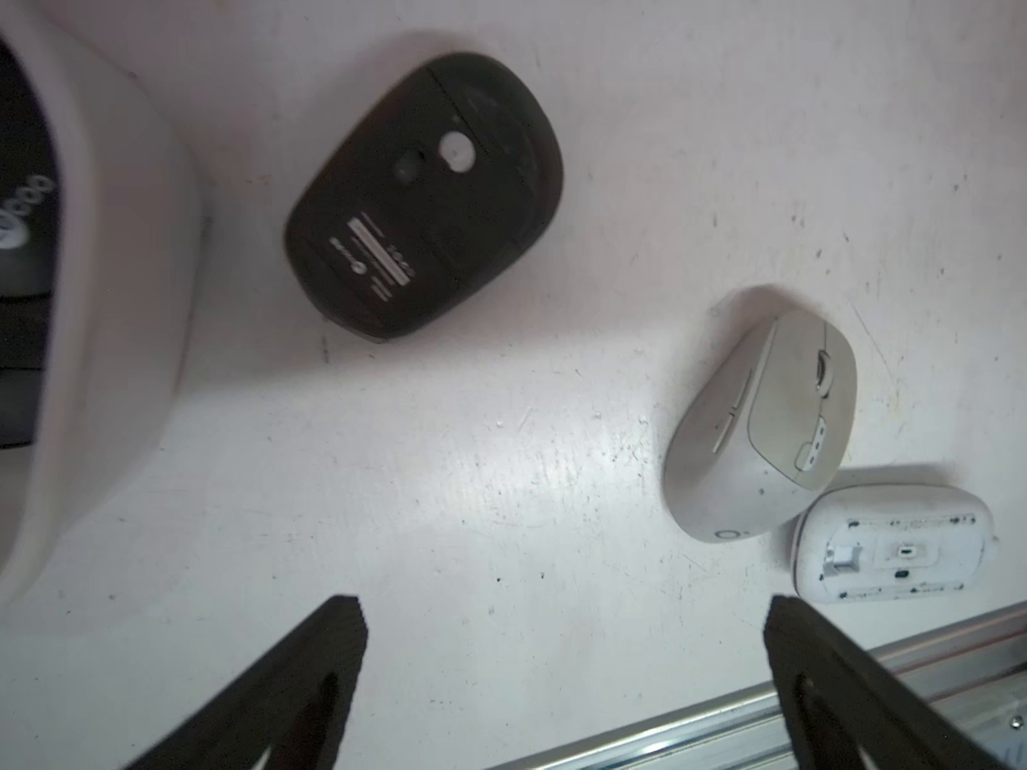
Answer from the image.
Q: What's the distance from my viewpoint to the black mouse at column 429, row 201?
1. 1.3 cm
2. 6.3 cm
3. 2.9 cm
4. 13.6 cm
A: 4. 13.6 cm
Q: Give the true size of the black mouse at column 429, row 201 along its longest axis.
1. 5.5 cm
2. 9.4 cm
A: 2. 9.4 cm
